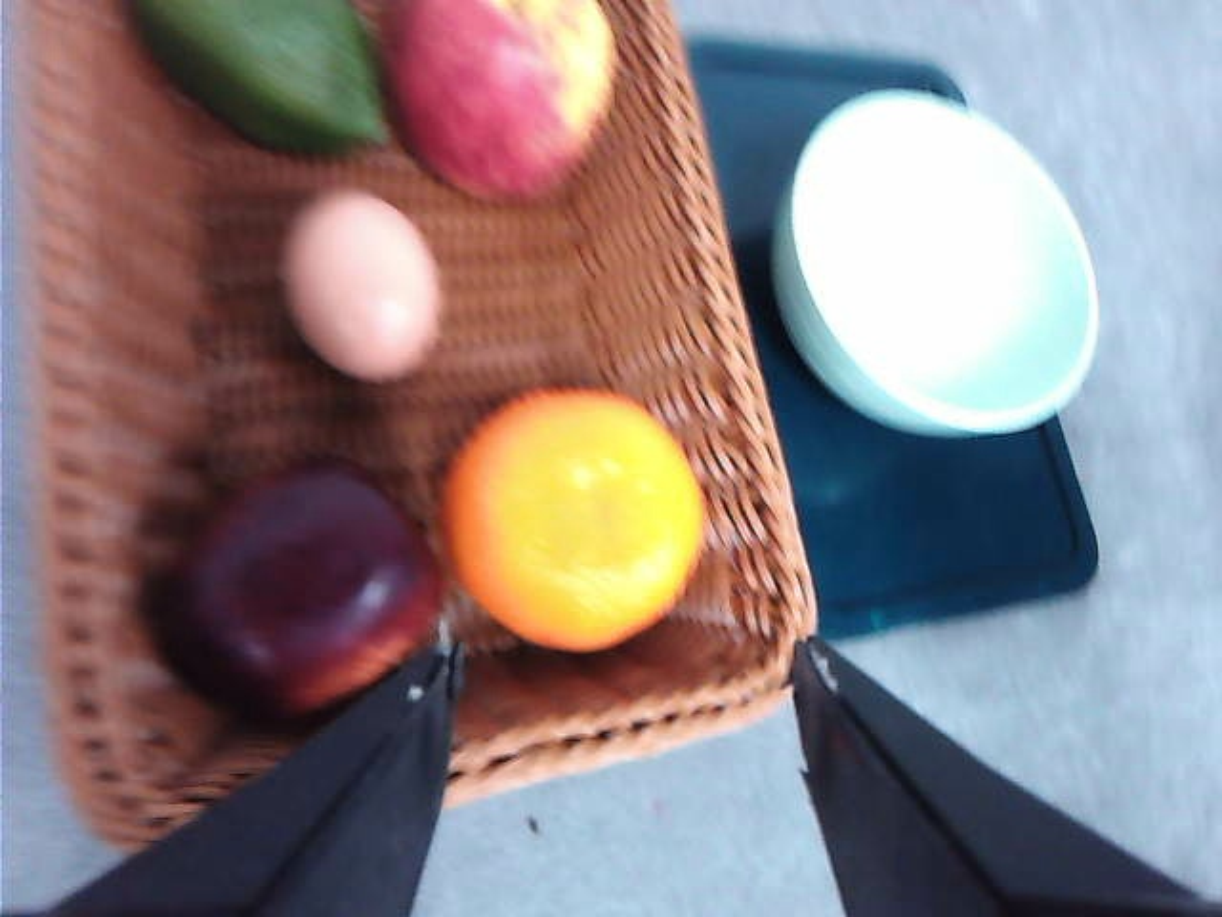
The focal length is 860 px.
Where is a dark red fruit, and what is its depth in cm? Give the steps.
Position in the image: (308, 591)
Edge pixels: (189, 678), (400, 514)
Apparent size = sqrt((400 - 189)^2 + (678 - 514)^2) = 267 px
Physical size: about 6.4 cm
Distance = focal length * physical size / apparent size = 860 * 6.4 / 267 = 20.6 cm
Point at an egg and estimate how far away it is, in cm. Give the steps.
Position in the image: (363, 287)
Edge pixels: (361, 191), (361, 379)
Apparent size = 379 - 191 = 188 px
Physical size: about 5.9 cm
Distance = focal length * physical size / apparent size = 860 * 5.9 / 188 = 27.0 cm
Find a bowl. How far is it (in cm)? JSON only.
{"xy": [936, 276], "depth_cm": 39.2}
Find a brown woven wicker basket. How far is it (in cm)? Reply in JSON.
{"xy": [176, 383], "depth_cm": 25.5}
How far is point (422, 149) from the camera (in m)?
0.29
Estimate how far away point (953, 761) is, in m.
0.09
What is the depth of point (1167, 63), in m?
0.52
